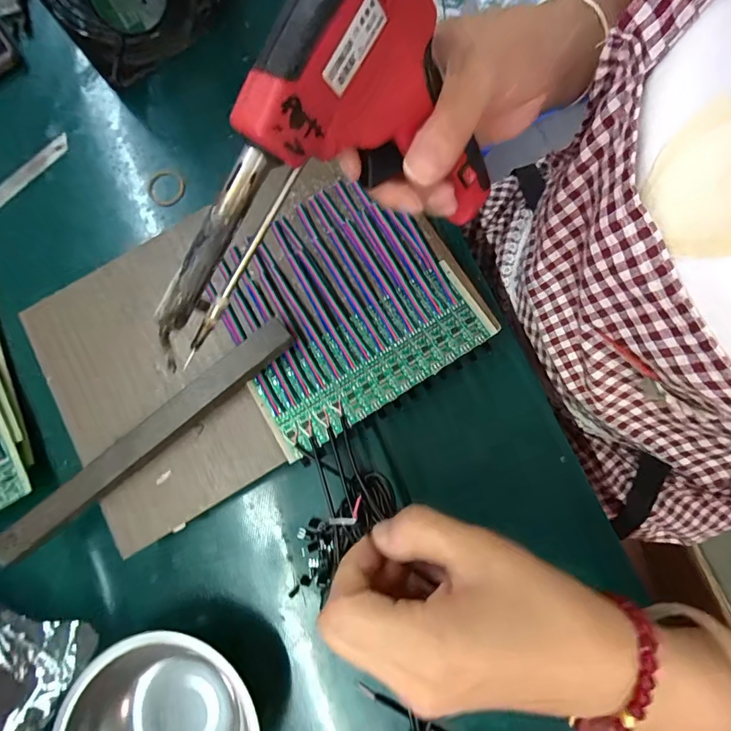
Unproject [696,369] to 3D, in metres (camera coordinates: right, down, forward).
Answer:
(0.163, 0.002, 0.202)

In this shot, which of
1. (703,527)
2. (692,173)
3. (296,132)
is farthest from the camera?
(703,527)

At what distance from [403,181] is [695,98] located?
130 millimetres

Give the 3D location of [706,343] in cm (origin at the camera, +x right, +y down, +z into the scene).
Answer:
(15.7, -1.0, 18.8)

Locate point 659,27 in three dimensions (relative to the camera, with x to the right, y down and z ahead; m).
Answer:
(0.132, -0.152, 0.184)

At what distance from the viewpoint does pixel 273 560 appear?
29.8cm

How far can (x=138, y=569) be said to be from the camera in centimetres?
30.2

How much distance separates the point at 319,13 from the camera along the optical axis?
14.3cm

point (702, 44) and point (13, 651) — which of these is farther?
point (13, 651)

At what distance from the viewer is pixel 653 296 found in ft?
0.672

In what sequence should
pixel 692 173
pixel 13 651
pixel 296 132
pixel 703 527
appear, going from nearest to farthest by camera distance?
pixel 296 132 < pixel 692 173 < pixel 13 651 < pixel 703 527

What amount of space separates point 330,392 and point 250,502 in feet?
0.347

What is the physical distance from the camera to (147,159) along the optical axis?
366mm

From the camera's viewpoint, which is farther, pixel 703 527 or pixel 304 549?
pixel 703 527

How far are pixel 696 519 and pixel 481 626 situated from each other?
343mm

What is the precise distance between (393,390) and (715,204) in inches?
7.36

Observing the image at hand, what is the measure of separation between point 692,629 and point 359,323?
23.8cm

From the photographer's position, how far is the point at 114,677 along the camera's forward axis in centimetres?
27.0

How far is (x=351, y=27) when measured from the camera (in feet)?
0.491

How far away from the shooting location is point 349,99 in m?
0.166

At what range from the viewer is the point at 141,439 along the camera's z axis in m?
0.271

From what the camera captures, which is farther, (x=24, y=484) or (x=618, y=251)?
(x=24, y=484)

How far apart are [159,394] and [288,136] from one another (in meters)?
0.210
